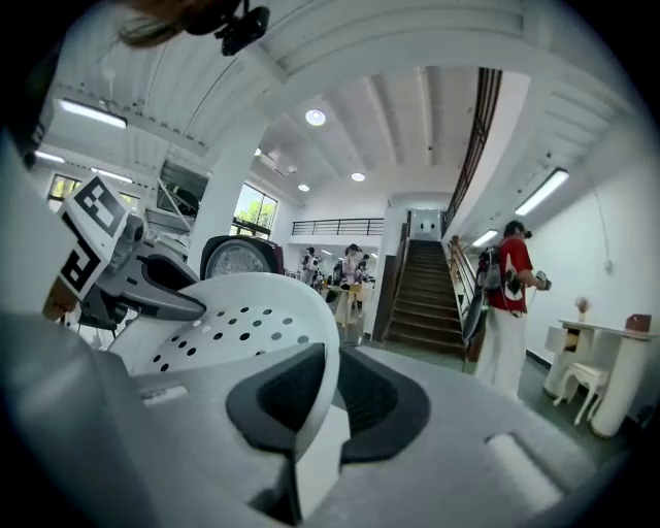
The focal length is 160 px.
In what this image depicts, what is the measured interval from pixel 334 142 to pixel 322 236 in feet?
12.402

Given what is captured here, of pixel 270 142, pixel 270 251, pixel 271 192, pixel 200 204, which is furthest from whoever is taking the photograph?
pixel 271 192

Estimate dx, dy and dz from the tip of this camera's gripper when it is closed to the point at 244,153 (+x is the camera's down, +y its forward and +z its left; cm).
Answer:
(-103.3, 97.8, 76.4)

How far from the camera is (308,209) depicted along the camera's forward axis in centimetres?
735.0

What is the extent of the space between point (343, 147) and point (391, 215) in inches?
157.88

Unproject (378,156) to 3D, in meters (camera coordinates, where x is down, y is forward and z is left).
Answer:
(-4.047, 4.984, -1.741)

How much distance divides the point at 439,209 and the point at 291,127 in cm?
581.5

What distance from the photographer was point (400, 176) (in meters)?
5.364

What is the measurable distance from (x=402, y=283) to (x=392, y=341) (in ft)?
4.949

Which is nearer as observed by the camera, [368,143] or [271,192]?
[368,143]

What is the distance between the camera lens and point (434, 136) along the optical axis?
351.6 cm

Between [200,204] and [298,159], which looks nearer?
[200,204]

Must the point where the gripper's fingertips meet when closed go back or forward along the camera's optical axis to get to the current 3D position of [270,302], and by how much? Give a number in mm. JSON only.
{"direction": "forward", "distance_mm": 63}

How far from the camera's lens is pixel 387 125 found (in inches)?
142.76

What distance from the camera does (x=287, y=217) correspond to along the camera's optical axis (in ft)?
23.758

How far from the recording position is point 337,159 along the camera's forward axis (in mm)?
5285

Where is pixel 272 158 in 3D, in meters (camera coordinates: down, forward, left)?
(-4.021, 4.990, 2.262)

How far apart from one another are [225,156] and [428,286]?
3803mm

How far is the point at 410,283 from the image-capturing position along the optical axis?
125.45 inches

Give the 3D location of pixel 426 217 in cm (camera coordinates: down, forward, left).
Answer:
(-182.3, 531.7, -363.0)

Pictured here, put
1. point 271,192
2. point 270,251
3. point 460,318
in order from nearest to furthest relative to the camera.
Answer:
1. point 270,251
2. point 460,318
3. point 271,192

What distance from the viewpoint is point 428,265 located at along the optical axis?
365.5 centimetres

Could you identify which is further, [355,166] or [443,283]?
[355,166]

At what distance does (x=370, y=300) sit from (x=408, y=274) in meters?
1.721

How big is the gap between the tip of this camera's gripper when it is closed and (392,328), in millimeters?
2561

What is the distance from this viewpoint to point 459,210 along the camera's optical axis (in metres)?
2.808

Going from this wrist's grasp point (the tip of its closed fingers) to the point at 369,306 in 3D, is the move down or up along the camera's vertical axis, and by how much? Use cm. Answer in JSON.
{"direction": "down", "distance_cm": 58.5}
